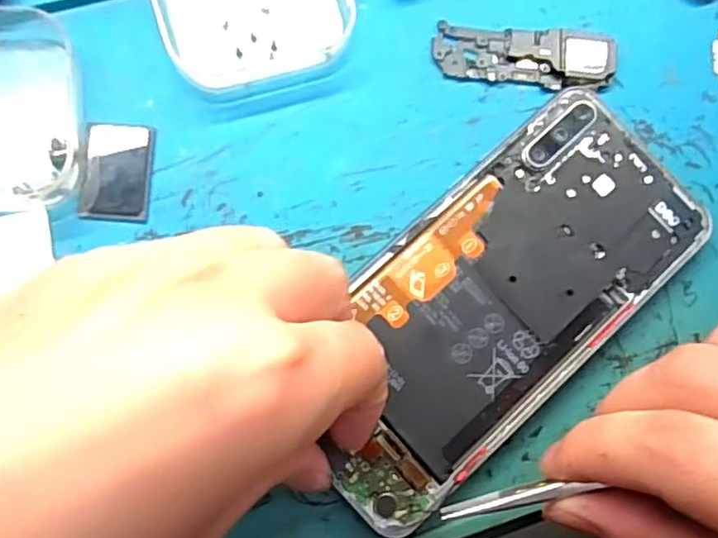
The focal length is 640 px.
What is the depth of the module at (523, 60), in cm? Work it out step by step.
Edges: (432, 52), (615, 64)
Physical span: about 6.5 cm
Apparent span = sqrt((615 - 432)^2 + (64 - 52)^2) = 183 px
Depth = focal length * physical span / apparent span = 640 * 6.5 / 183 = 22.7 cm
